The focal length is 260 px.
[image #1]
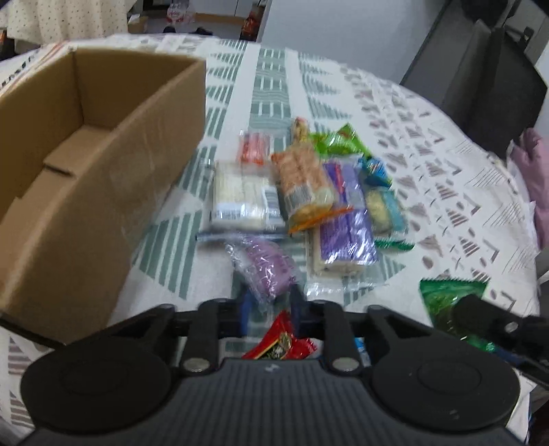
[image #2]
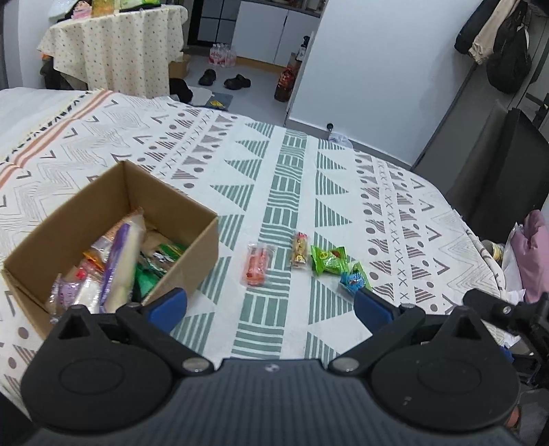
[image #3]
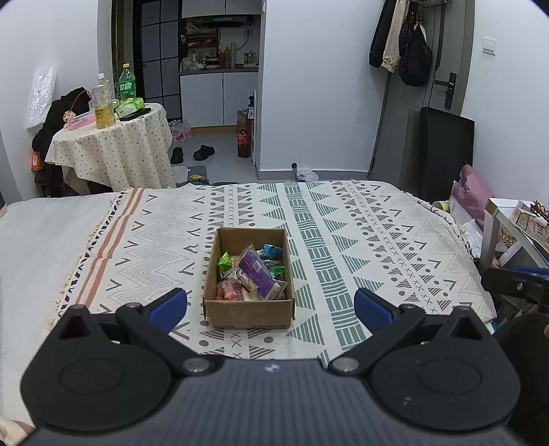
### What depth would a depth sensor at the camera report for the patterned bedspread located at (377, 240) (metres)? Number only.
0.680

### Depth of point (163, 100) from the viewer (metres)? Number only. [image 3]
2.833

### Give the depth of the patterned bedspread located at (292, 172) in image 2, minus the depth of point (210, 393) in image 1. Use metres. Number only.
0.436

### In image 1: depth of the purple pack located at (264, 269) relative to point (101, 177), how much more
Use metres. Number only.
0.053

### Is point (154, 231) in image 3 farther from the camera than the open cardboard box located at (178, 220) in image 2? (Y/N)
Y

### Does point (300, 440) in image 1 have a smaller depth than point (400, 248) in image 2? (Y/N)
Y

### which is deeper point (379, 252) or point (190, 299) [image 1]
point (379, 252)

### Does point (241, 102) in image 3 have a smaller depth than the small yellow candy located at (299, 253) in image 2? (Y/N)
N

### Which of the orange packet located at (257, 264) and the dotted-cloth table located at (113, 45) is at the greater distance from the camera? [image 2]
dotted-cloth table

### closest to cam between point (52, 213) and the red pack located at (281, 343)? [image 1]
point (52, 213)

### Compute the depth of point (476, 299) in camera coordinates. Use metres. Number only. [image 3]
0.475

